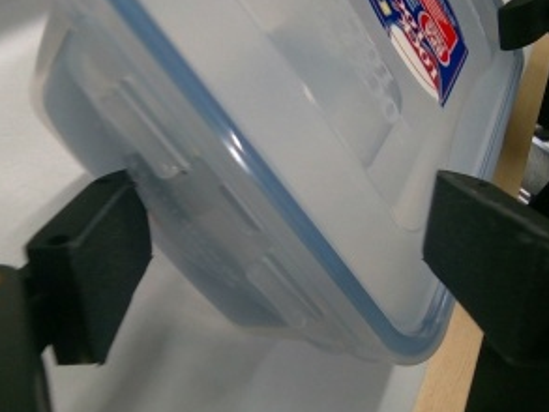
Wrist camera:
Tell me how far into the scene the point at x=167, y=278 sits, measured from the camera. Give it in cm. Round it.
14 centimetres
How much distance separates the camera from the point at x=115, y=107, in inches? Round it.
3 inches
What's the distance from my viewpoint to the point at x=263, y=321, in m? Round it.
0.13 metres
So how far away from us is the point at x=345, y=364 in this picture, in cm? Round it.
15 centimetres
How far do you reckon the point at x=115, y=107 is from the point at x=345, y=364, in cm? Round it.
12 centimetres
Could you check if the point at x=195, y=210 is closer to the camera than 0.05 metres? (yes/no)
no
